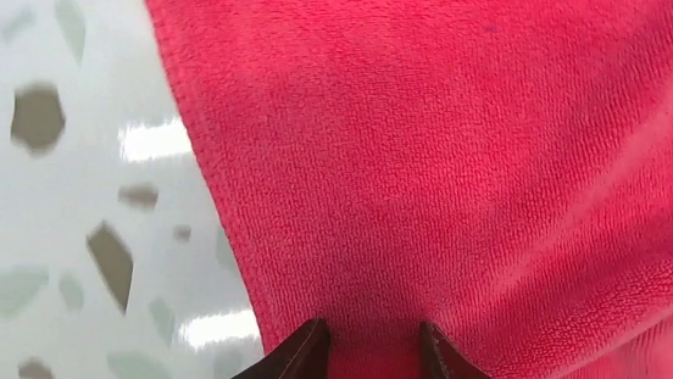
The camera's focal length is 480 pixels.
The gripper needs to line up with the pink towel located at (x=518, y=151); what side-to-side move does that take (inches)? right 1.7
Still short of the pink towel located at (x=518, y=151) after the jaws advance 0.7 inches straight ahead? yes
